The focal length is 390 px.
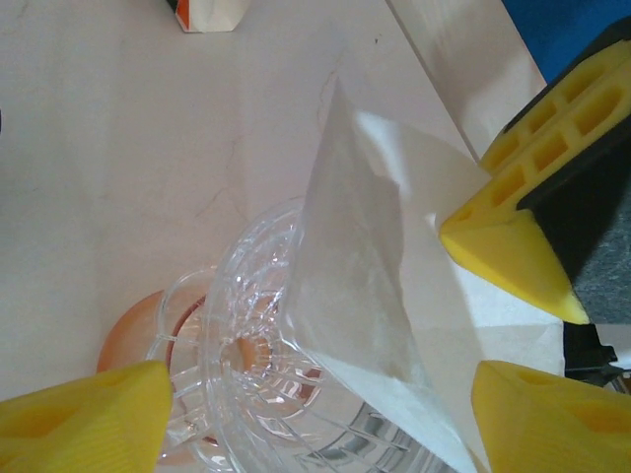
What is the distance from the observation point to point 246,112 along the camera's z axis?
35.6cm

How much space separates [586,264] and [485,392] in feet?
0.118

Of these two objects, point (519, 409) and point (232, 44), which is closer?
point (519, 409)

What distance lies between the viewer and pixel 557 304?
92 mm

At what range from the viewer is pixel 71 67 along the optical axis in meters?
0.268

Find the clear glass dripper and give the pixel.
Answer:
[251,366]

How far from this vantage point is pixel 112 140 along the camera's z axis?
27.0 cm

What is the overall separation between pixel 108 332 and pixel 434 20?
64.9 cm

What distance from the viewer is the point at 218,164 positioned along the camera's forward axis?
31.9cm

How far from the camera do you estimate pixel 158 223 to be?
0.893 ft

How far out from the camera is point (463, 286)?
0.137 m

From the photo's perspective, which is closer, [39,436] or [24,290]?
[39,436]

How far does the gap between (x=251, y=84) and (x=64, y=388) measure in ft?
1.126

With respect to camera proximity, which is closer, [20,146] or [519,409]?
[519,409]

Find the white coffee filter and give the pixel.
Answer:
(375, 296)

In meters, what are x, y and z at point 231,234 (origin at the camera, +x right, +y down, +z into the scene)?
(-0.067, -0.002, 0.305)

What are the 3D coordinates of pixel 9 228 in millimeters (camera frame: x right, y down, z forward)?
(-174, -4, 218)

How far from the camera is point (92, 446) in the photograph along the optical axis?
6.5cm

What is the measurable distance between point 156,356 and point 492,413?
0.212 metres
